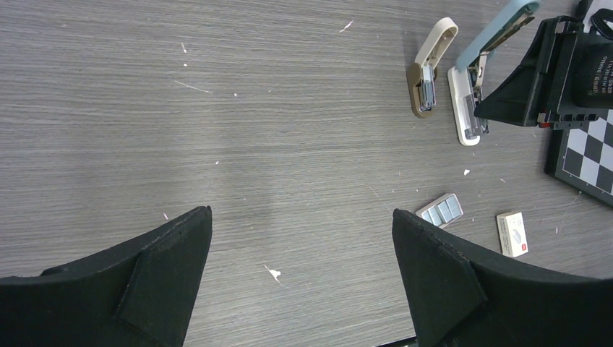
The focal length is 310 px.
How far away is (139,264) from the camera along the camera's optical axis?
3.32 inches

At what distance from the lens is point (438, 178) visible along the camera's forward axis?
15.53 inches

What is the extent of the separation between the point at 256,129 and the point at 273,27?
4.54 inches

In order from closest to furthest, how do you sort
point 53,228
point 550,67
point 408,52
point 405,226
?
point 405,226
point 53,228
point 550,67
point 408,52

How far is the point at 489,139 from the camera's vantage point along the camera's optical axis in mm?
426

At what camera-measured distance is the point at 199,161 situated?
305mm

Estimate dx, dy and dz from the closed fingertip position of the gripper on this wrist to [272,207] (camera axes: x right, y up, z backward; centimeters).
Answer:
(-3.2, -1.6, -17.6)

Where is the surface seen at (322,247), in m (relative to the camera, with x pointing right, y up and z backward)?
(0.018, -0.078, -0.340)

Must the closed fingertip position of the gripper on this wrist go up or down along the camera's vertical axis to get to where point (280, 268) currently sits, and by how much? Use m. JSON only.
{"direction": "down", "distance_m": 0.079}

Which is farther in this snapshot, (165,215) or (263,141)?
(263,141)

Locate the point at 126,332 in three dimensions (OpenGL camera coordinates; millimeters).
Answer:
(-46, -40, -78)

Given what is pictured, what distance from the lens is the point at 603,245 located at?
48.6 cm

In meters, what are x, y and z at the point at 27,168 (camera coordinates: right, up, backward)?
(-0.236, 0.006, -0.261)

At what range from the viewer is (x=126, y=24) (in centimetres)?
29.3

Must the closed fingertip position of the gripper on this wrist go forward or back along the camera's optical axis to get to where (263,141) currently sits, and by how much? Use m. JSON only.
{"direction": "forward", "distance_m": 0.178}

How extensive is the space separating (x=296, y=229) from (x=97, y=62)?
9.74 inches

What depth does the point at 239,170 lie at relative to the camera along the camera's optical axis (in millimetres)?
317

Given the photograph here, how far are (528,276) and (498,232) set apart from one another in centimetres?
41.8

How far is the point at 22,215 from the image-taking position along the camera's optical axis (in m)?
0.258

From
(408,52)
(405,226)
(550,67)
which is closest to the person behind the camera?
(405,226)

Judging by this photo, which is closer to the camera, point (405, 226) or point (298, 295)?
point (405, 226)

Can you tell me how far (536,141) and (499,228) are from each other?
0.487 feet

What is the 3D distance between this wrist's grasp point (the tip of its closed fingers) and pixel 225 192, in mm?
180

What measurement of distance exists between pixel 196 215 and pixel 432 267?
0.300 ft

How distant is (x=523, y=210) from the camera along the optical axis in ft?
1.436

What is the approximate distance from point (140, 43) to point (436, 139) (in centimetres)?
34.9
